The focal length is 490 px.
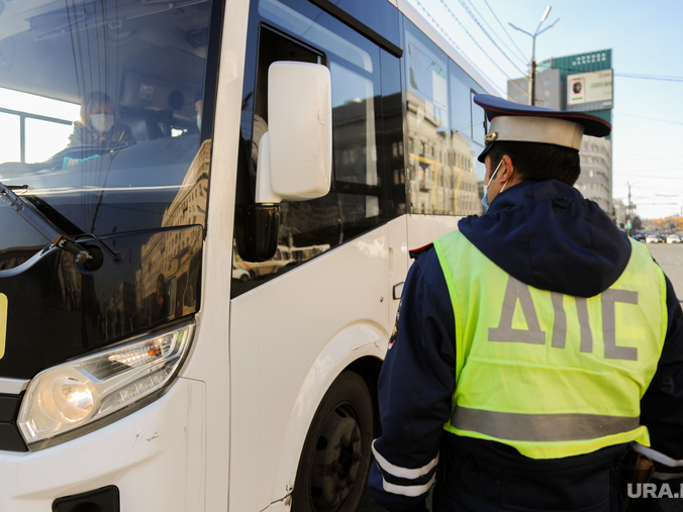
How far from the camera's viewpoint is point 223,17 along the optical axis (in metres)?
1.71

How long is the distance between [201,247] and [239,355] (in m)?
0.42

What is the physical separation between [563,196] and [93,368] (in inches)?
54.7

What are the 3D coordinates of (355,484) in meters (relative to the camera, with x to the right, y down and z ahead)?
(0.07, 1.20, 2.55)

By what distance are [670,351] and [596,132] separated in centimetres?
71

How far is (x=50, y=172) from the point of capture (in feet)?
5.42

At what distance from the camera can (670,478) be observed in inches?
55.4

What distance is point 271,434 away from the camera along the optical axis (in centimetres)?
186

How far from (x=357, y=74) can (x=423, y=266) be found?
1684 mm

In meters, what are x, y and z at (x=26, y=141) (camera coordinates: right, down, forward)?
(-1.15, -0.42, 1.78)

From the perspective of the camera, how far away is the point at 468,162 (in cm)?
473

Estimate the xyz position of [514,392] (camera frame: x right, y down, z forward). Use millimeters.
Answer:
(422, 332, 1183)

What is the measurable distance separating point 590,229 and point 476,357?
1.41 ft

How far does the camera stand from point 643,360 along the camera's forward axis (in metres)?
1.25

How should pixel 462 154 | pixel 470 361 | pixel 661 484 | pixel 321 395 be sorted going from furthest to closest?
1. pixel 462 154
2. pixel 321 395
3. pixel 661 484
4. pixel 470 361

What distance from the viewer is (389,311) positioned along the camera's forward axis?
9.28ft

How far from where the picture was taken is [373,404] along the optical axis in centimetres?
285

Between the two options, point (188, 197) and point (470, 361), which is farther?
point (188, 197)

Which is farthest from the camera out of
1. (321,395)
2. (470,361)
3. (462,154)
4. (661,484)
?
(462,154)

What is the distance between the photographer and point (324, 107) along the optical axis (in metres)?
1.67

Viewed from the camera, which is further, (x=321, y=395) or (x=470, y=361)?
(x=321, y=395)

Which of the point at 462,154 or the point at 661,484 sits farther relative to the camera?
the point at 462,154

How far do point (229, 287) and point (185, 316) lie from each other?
0.66 ft
